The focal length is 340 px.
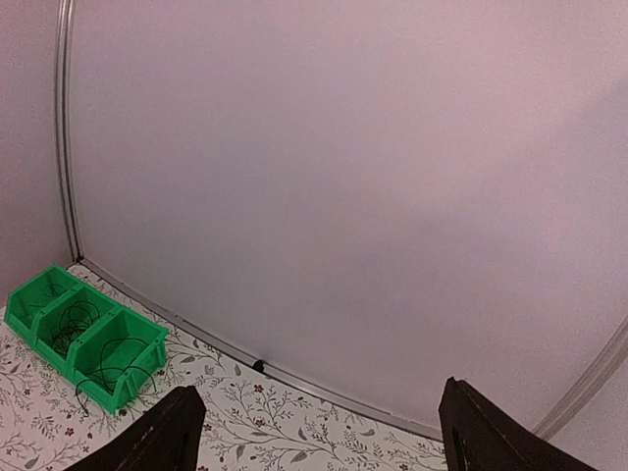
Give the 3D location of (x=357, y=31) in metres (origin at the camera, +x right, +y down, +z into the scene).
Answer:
(0.052, -0.247, 0.357)

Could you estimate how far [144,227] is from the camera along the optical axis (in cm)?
63.4

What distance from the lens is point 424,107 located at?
14.40 inches

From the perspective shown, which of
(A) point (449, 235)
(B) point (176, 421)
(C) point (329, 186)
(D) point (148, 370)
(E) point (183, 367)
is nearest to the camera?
(B) point (176, 421)

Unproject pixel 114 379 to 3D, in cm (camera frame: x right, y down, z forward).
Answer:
(-36.8, 26.7, 49.6)

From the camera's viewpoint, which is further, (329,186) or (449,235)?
(329,186)

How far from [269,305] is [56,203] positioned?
25.17 inches

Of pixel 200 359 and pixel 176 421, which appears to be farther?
pixel 200 359

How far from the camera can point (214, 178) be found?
0.518 meters

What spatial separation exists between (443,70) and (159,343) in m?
0.598

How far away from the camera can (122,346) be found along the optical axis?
1.838ft

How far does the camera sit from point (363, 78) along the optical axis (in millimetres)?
379

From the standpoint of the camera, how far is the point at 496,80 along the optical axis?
321 millimetres

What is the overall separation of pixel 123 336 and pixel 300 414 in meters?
0.373

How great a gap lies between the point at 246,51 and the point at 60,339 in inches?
25.02

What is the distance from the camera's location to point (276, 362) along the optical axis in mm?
636

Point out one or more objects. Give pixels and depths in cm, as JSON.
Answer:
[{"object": "small dark knob", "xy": [258, 366], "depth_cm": 62.3}]

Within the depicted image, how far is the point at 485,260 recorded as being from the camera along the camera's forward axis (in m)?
0.407
